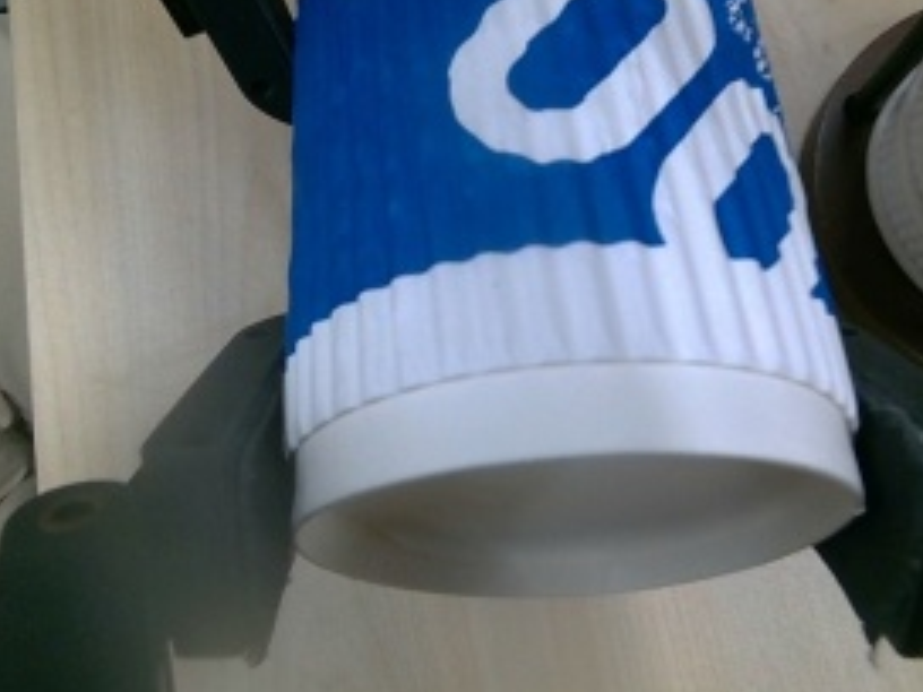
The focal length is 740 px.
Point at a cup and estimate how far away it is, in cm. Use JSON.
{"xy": [571, 398], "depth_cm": 5.7}
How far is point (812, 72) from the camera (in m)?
0.197
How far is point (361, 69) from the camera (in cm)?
7.0
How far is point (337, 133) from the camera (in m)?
0.071
